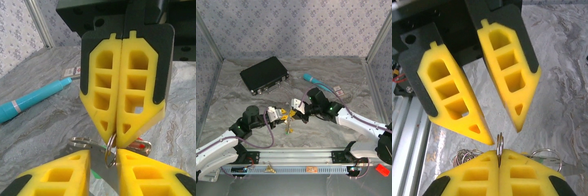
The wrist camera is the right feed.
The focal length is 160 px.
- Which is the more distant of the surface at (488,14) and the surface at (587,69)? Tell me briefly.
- The surface at (587,69) is further away.
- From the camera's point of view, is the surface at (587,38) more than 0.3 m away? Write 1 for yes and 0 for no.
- 1
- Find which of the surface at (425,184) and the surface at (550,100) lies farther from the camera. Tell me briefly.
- the surface at (550,100)
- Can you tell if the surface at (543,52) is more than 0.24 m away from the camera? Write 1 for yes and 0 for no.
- 1
